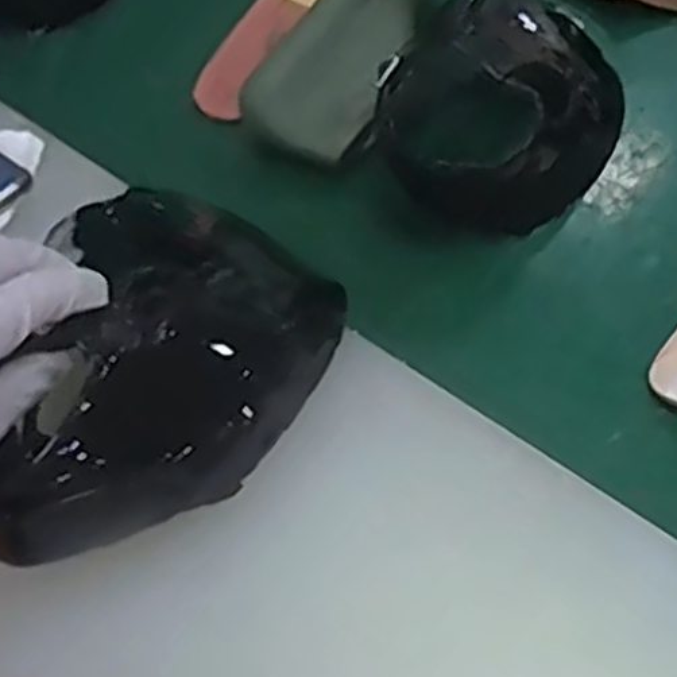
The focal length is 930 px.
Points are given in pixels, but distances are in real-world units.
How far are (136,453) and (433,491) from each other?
0.14m

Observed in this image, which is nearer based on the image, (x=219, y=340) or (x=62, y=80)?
(x=219, y=340)

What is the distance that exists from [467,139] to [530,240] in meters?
0.10

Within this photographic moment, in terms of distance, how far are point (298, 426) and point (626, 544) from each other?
17.2 centimetres

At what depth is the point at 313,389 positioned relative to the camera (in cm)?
48.5

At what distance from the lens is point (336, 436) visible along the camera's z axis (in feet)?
1.53

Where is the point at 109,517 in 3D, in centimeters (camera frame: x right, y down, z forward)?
(-9.6, 7.7, 40.6)

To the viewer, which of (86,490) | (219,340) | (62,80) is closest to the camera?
(86,490)

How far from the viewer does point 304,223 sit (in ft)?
2.06

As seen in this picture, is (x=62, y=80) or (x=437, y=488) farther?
(x=62, y=80)

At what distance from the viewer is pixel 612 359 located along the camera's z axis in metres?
0.54

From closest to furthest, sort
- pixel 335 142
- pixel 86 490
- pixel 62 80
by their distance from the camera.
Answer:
pixel 86 490
pixel 335 142
pixel 62 80

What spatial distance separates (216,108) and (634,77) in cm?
30.3

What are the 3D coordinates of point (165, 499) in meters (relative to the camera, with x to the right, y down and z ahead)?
(-0.075, 0.072, 0.419)

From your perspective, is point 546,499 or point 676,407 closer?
point 546,499

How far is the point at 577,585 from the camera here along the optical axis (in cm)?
40.9

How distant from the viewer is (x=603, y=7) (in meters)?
0.72

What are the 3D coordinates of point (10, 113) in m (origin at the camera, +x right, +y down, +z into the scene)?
(-0.208, -0.142, 0.652)

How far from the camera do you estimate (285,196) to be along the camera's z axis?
64.5 centimetres

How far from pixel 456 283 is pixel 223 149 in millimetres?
200

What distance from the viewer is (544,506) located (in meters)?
0.43

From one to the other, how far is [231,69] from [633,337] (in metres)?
0.37

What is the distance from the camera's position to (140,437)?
1.308ft
